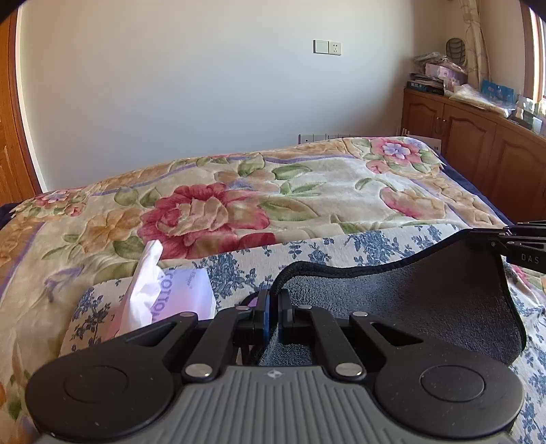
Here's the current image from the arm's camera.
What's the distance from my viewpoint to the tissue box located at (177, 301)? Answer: The estimated depth of the tissue box located at (177, 301) from the camera is 212 mm.
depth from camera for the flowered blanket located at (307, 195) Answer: The flowered blanket located at (307, 195) lies at roughly 530 mm from the camera.
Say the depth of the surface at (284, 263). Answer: The surface at (284, 263) has a depth from the camera of 333 mm.
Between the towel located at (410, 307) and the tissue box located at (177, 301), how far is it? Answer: The straight-line distance between the tissue box located at (177, 301) and the towel located at (410, 307) is 201 mm.
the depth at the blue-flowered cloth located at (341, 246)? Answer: The picture puts the blue-flowered cloth located at (341, 246) at a depth of 351 mm.
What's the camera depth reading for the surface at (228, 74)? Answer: In this image, the depth of the surface at (228, 74) is roughly 1123 mm.
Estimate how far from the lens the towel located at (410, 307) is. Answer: Seen from the camera, the towel located at (410, 307) lies at a depth of 185 mm.
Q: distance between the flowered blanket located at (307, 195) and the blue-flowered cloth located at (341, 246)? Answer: The vector from the flowered blanket located at (307, 195) to the blue-flowered cloth located at (341, 246) has a length of 207 mm.
